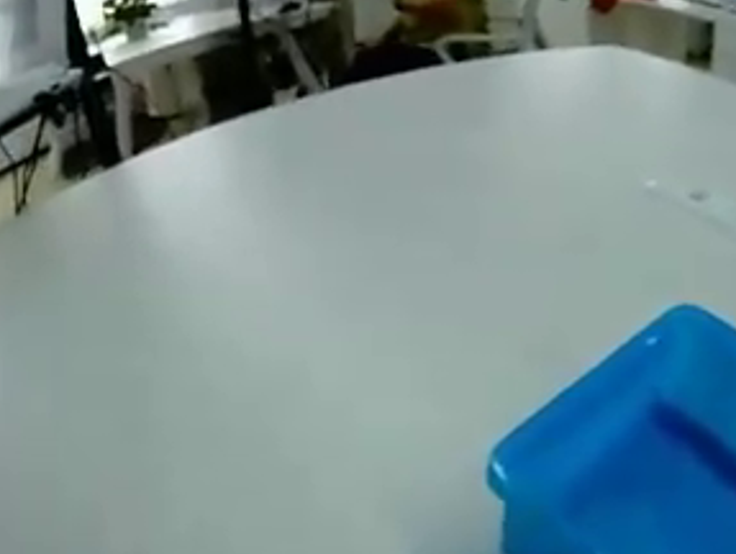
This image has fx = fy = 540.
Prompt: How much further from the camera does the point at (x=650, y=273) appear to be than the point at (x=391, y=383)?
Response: 53 millimetres

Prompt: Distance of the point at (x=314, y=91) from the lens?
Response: 2186 millimetres

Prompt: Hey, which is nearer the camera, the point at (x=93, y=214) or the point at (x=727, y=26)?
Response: the point at (x=93, y=214)

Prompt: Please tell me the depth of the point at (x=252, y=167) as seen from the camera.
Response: 500 millimetres

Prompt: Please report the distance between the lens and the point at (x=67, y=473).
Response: 223 millimetres

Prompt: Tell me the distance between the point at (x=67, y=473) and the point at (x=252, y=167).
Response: 340 millimetres

